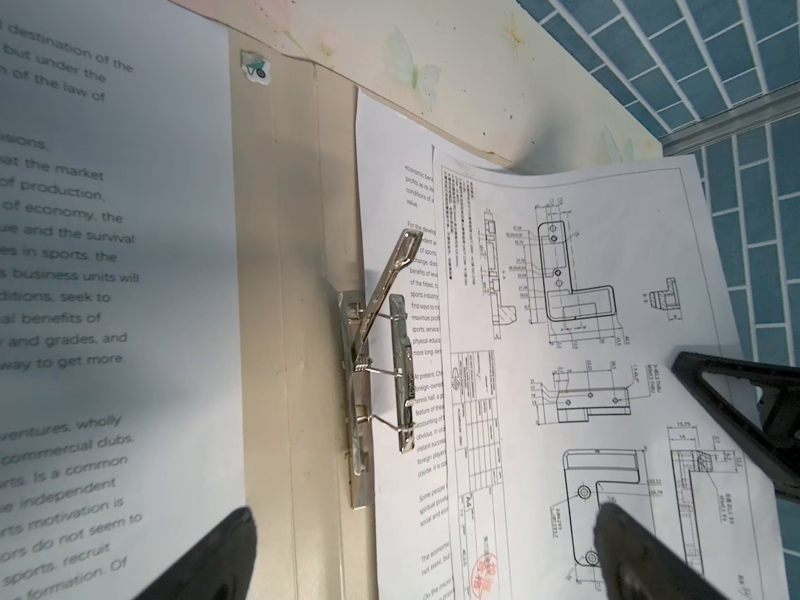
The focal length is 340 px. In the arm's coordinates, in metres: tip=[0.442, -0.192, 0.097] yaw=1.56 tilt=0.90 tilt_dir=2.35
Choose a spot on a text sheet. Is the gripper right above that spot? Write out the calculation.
Text sheet: pixel (76, 303)
Where the gripper would land: (300, 461)
Gap right in the picture ≈ -0.076 m
Gap up in the picture ≈ 0.058 m
Picture right, in the arm's axes = (cos(yaw), sin(yaw)) = (cos(1.56), sin(1.56)) = (0.011, 1.000)
Picture up, in the arm's axes = (-sin(yaw), cos(yaw)) = (-1.000, 0.011)
Move = gap right × picture right + gap up × picture up = -0.076 × (0.011, 1.000) + 0.058 × (-1.000, 0.011) = (-0.059, -0.075) m
Target = tip + move = (0.442, -0.192) + (-0.059, -0.075) = (0.383, -0.267) m
Distance to move = √((-0.059)² + (-0.075)²) = 0.095 m
Lined up (within 0.02 m)? 0.095 ≥ 0.02, so no
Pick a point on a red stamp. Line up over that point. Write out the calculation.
Red stamp: pixel (485, 571)
Where the gripper would land: (300, 461)
Gap right in the picture ≈ 0.128 m
Gap up in the picture ≈ -0.086 m
Picture right, in the arm's axes = (cos(yaw), sin(yaw)) = (cos(1.56), sin(1.56)) = (0.011, 1.000)
Picture up, in the arm's axes = (-sin(yaw), cos(yaw)) = (-1.000, 0.011)
Move = gap right × picture right + gap up × picture up = 0.128 × (0.011, 1.000) + (-0.086) × (-1.000, 0.011) = (0.087, 0.127) m
Target = tip + move = (0.442, -0.192) + (0.087, 0.127) = (0.529, -0.065) m
Distance to move = √(0.087² + 0.127²) = 0.154 m
Already lined up (within 0.02 m)? 0.154 ≥ 0.02, so no
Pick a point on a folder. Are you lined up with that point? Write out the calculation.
Folder: pixel (285, 251)
Where the gripper would land: (300, 461)
Gap right in the picture ≈ -0.011 m
Gap up in the picture ≈ 0.087 m
Picture right, in the arm's axes = (cos(yaw), sin(yaw)) = (cos(1.56), sin(1.56)) = (0.011, 1.000)
Picture up, in the arm's axes = (-sin(yaw), cos(yaw)) = (-1.000, 0.011)
Move = gap right × picture right + gap up × picture up = -0.011 × (0.011, 1.000) + 0.087 × (-1.000, 0.011) = (-0.087, -0.010) m
Target = tip + move = (0.442, -0.192) + (-0.087, -0.010) = (0.355, -0.202) m
Distance to move = √((-0.087)² + (-0.010)²) = 0.088 m
Lined up (within 0.02 m)? 0.088 ≥ 0.02, so no
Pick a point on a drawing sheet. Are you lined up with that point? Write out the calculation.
Drawing sheet: pixel (610, 357)
Where the gripper would land: (300, 461)
Gap right in the picture ≈ 0.192 m
Gap up in the picture ≈ 0.044 m
Picture right, in the arm's axes = (cos(yaw), sin(yaw)) = (cos(1.56), sin(1.56)) = (0.011, 1.000)
Picture up, in the arm's axes = (-sin(yaw), cos(yaw)) = (-1.000, 0.011)
Move = gap right × picture right + gap up × picture up = 0.192 × (0.011, 1.000) + 0.044 × (-1.000, 0.011) = (-0.042, 0.192) m
Target = tip + move = (0.442, -0.192) + (-0.042, 0.192) = (0.400, 0.000) m
Distance to move = √((-0.042)² + 0.192²) = 0.197 m
Lined up (within 0.02 m)? 0.197 ≥ 0.02, so no
